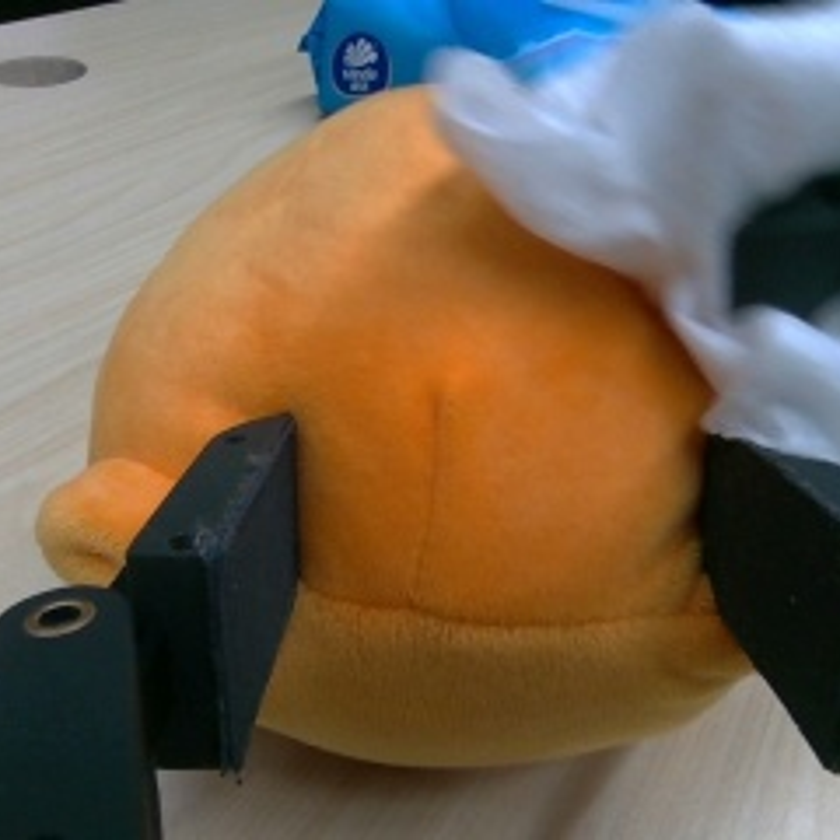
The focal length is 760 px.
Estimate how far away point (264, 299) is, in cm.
9.2
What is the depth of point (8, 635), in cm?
6.1
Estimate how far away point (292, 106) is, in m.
0.39
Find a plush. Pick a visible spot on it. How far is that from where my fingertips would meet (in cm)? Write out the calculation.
Where the fingertips would meet: at (498, 470), depth ≈ 11.4 cm
Plush: at (509, 638), depth ≈ 8.9 cm
Forward = object depth - fingertip depth = 8.9 - 11.4 = -2.5 cm
Right of the fingertips ≈ -0.1 cm
Down from the fingertips ≈ 1.8 cm
Straight-line distance = sqrt(forward^2 + right^2 + down^2) = sqrt((-2.5)^2 + (-0.1)^2 + 1.8^2) = 3.1 cm
